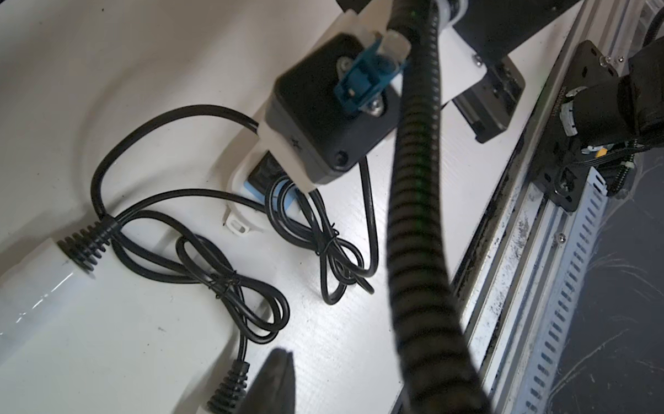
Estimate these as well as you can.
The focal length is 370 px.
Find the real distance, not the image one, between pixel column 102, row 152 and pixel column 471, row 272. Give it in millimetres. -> 314 millimetres
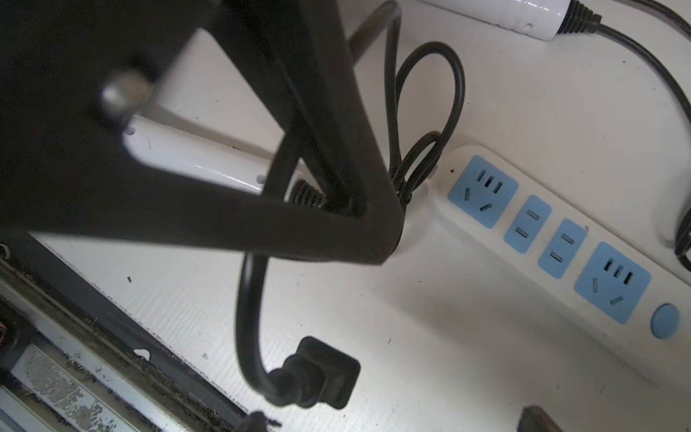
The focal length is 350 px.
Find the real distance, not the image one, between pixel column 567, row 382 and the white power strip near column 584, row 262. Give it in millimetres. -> 74 millimetres
